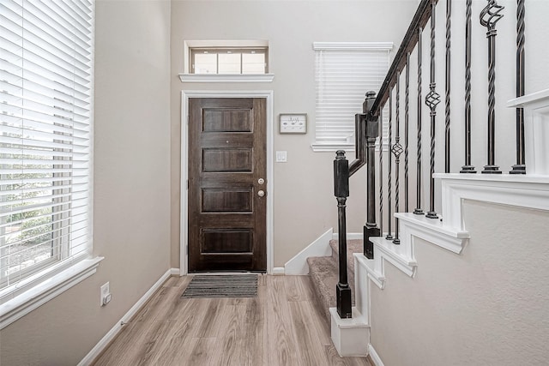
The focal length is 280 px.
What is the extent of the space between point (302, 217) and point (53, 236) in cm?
213

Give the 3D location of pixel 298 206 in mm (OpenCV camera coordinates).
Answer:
(264, 250, 2990)

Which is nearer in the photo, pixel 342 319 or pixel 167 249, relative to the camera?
pixel 342 319

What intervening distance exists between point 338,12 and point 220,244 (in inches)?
111

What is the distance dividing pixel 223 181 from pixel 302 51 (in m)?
1.64

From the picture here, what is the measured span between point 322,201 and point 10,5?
8.59ft

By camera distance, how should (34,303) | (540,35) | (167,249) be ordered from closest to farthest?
(34,303), (540,35), (167,249)

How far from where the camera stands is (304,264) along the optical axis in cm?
297

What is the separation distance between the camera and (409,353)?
1188 mm

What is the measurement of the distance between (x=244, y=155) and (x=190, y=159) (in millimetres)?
578

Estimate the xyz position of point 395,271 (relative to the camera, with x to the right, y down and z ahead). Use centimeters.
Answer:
(57, 42, 131)

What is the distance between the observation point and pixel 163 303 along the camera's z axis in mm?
2328

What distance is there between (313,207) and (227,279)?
116cm

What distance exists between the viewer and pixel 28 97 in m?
1.23

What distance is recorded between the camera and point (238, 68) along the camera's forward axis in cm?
310

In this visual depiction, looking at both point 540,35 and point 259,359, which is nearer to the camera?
point 259,359

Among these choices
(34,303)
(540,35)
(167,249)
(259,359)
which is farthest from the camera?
(167,249)

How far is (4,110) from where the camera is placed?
1101mm

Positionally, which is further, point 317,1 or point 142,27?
point 317,1

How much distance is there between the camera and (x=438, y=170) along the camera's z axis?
2848 mm

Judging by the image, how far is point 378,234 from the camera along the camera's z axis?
5.34ft

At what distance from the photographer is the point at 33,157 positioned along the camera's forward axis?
1265mm

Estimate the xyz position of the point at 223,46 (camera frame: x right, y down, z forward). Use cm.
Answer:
(-57, -152, 308)
